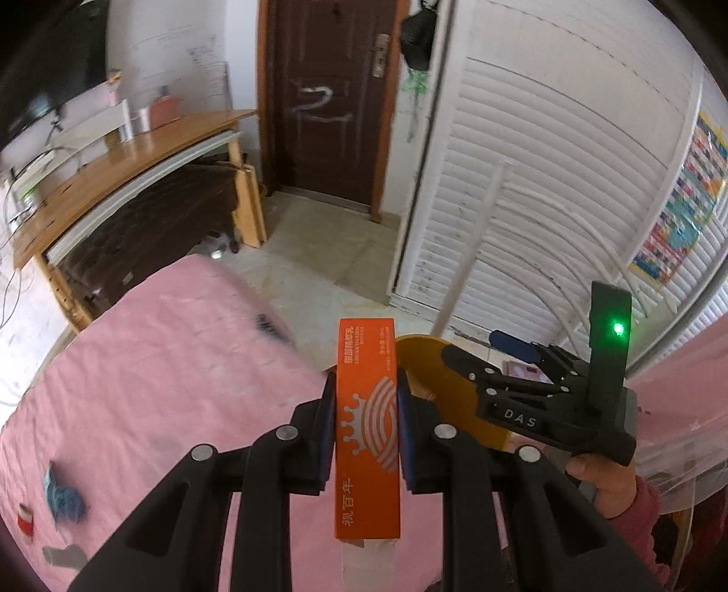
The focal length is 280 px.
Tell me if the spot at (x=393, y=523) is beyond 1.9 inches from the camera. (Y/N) Y
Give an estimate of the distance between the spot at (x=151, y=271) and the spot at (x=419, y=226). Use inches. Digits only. 39
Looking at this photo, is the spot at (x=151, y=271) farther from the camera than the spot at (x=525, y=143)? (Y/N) Y
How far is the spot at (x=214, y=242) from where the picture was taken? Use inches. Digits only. 55
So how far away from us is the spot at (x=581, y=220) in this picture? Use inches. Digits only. 12
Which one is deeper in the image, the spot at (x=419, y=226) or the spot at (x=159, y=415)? spot at (x=419, y=226)
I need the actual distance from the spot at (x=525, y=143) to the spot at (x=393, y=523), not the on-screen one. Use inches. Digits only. 32
